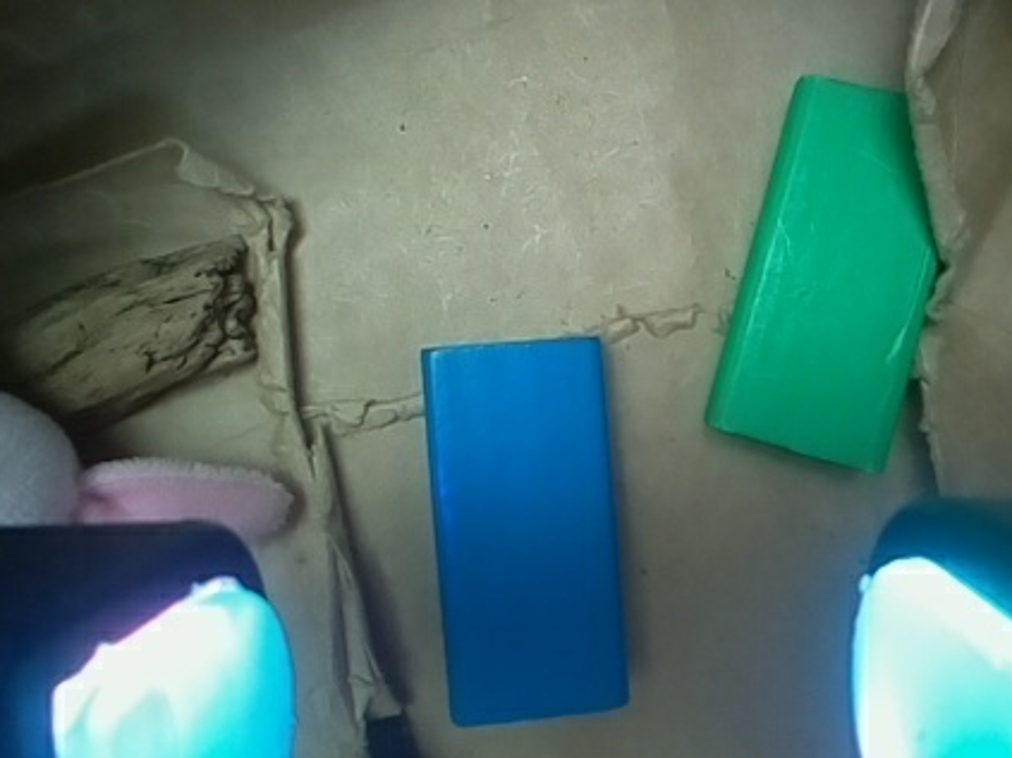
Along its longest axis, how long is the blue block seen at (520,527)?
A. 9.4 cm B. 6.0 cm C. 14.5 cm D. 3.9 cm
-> B
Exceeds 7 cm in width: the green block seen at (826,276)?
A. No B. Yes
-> A
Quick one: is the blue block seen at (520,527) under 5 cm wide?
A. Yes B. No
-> A
